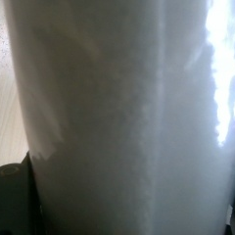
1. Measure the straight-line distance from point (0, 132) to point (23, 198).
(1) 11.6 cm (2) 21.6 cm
2
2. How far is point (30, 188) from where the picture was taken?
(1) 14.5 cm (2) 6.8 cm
2
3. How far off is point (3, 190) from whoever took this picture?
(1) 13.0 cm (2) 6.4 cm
2
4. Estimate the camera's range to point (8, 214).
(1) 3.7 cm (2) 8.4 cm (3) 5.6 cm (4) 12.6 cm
3
